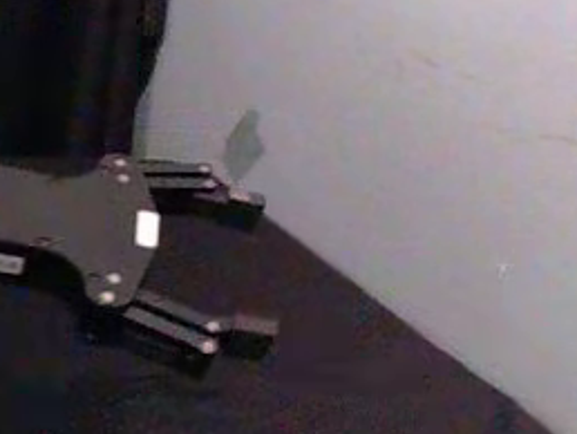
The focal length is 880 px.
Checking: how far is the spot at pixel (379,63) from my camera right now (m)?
about 0.673 meters
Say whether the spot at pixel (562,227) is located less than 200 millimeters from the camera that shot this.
no
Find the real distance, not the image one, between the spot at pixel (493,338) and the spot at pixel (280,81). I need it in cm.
about 31.6 centimeters
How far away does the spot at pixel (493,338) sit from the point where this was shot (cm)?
about 58.6 centimeters
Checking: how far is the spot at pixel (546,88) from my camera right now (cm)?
about 54.5 centimeters
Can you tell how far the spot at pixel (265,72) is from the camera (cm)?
about 80.4 centimeters
